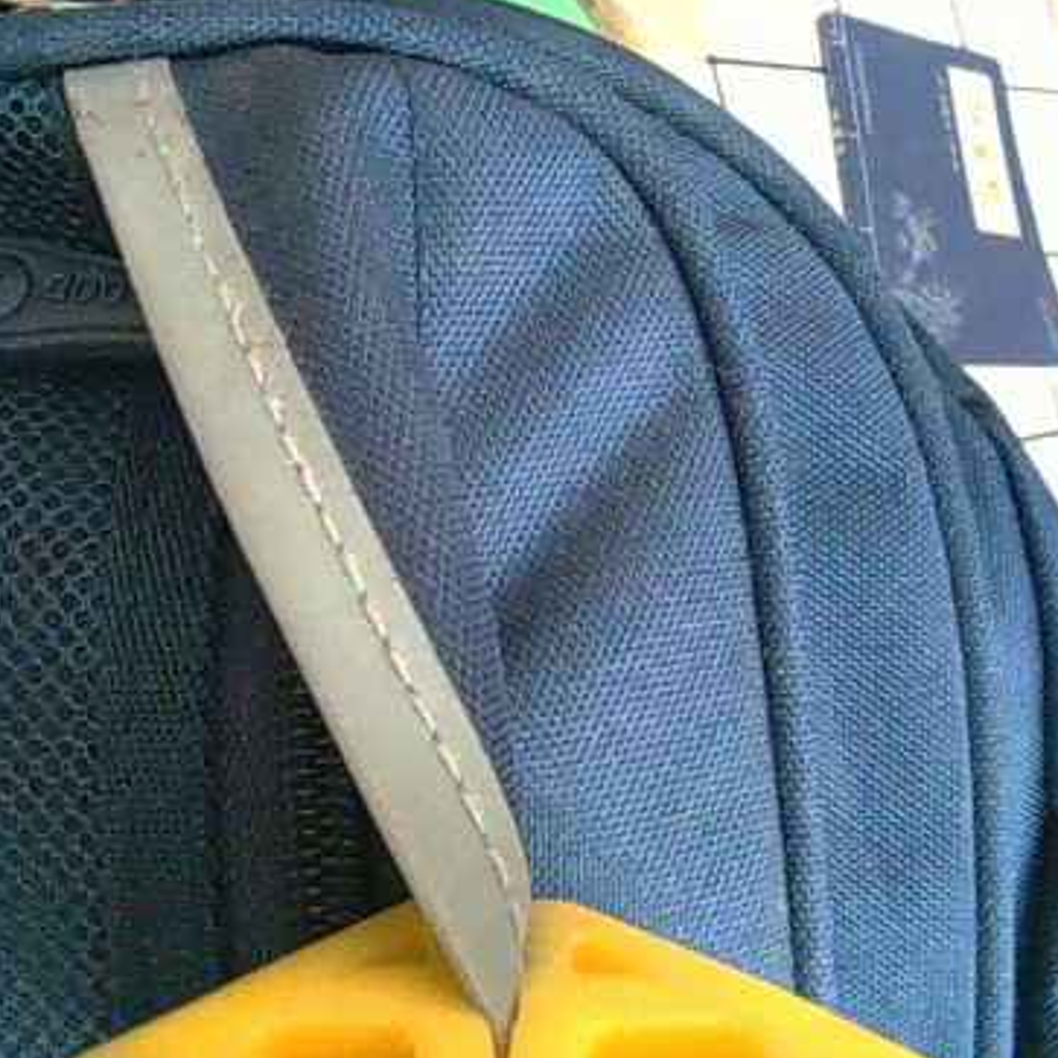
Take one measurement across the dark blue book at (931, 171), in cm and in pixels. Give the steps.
Actual span ≈ 18.2 cm
Endpoints: (891, 29), (986, 363)
Span in pixels = √((986 − 891)² + (363 − 29)²) = 347 px
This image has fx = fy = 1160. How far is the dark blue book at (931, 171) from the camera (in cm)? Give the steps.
Distance = focal length × actual span ÷ span in pixels = 1160 × 18.2 ÷ 347 = 60.8 cm
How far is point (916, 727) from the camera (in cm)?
13.6
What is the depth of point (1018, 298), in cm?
59.5
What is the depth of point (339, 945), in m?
0.080
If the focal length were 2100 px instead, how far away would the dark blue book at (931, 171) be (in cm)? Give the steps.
Distance = focal length × actual span ÷ span in pixels = 2100 × 18.2 ÷ 347 = 110.1 cm
